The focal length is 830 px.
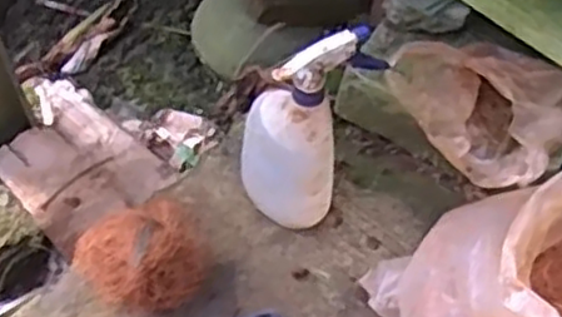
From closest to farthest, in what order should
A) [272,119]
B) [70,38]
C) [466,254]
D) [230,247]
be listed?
[466,254] → [272,119] → [230,247] → [70,38]

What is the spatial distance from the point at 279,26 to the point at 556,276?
1.633 ft

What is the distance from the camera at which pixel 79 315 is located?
0.857 metres

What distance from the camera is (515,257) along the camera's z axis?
64.1cm

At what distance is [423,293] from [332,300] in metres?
0.139

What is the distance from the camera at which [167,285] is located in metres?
0.838

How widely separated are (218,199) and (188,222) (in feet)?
0.316

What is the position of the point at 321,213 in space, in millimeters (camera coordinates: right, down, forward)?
(44, 61, 926)

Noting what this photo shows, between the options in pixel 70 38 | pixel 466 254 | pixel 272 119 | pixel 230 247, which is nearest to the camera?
pixel 466 254

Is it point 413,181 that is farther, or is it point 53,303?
point 413,181

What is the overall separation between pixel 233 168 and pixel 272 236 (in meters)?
0.095

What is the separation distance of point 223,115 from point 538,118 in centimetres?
40.6

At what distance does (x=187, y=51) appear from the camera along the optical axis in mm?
1176

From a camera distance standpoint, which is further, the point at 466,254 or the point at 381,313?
the point at 381,313

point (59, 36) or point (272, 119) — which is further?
point (59, 36)

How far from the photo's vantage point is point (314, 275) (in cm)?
90.4

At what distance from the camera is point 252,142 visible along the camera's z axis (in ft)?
2.863

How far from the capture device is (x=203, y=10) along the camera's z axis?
1.175m

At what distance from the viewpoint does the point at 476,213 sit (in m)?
0.777

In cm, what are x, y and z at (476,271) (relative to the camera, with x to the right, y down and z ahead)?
(16.2, 9.4, 69.8)

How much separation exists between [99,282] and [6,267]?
0.481 feet

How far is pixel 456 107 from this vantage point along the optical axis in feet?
3.004

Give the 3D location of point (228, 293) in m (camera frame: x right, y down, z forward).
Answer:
(-0.056, 0.144, 0.893)
